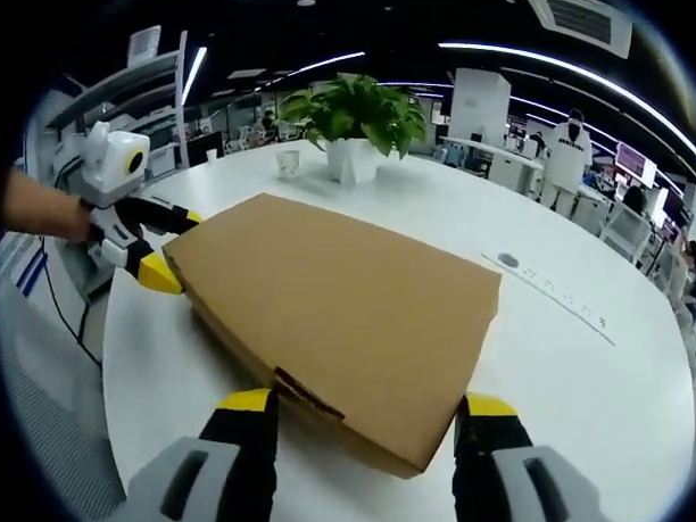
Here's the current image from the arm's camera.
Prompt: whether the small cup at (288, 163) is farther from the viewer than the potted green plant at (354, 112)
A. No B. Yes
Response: B

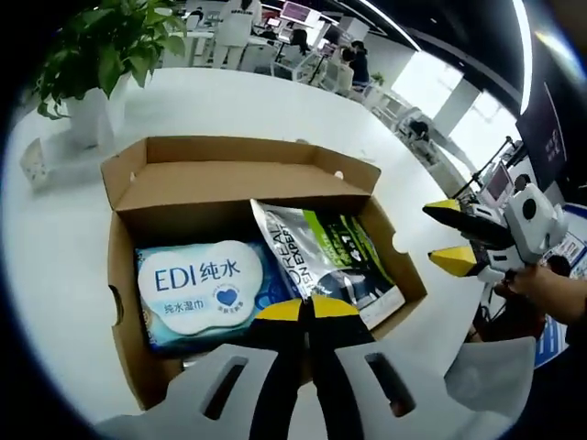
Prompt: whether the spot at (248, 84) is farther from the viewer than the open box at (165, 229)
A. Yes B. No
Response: A

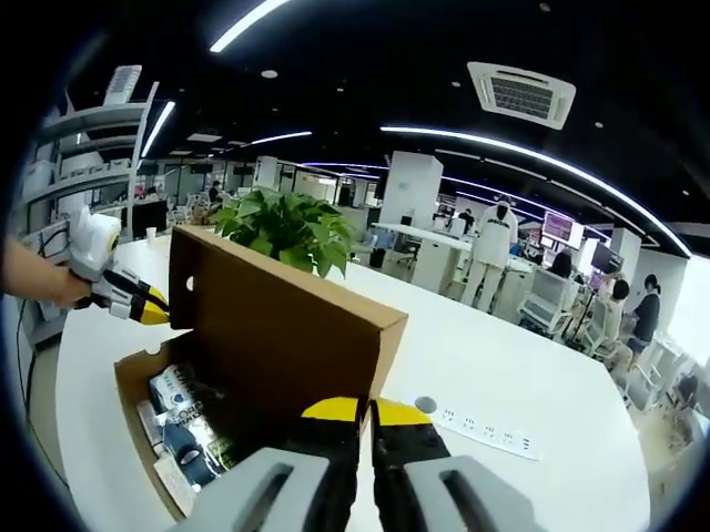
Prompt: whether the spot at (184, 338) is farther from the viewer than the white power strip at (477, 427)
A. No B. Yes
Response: A

